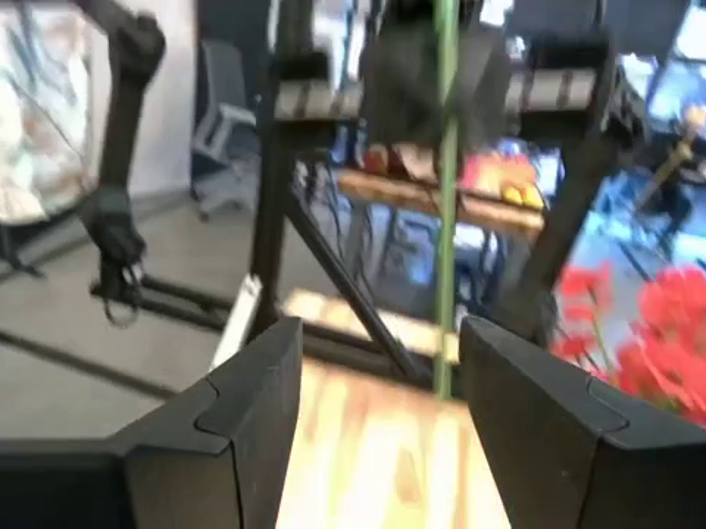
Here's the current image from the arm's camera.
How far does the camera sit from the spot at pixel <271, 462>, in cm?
8 centimetres
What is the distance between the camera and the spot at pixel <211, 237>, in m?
2.90 metres
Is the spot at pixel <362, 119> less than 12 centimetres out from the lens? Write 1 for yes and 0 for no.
0
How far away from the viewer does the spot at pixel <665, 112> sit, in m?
4.04 metres
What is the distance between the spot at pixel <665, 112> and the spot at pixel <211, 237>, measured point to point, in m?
3.90 metres
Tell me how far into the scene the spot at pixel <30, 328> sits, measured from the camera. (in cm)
189 centimetres
